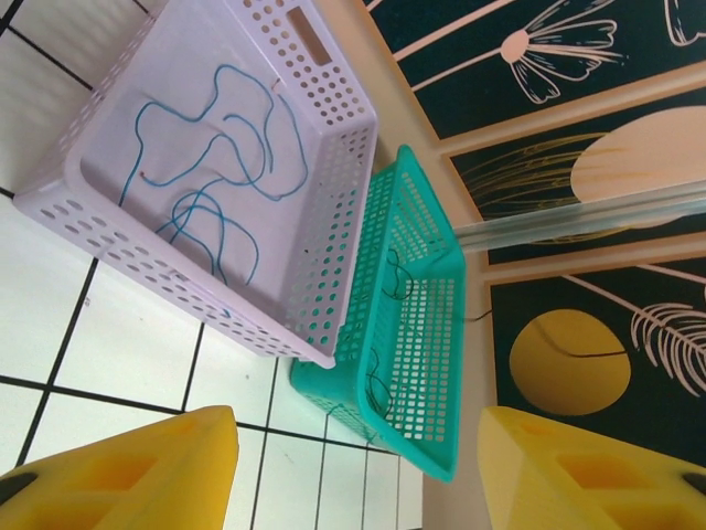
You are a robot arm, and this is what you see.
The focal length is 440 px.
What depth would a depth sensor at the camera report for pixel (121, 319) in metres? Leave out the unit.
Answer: 0.302
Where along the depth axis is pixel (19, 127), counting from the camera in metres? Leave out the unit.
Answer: 0.263
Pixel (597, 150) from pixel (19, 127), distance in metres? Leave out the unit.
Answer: 0.703
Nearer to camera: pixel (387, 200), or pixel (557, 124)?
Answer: pixel (387, 200)
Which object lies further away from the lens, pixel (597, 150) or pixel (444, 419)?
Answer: pixel (597, 150)
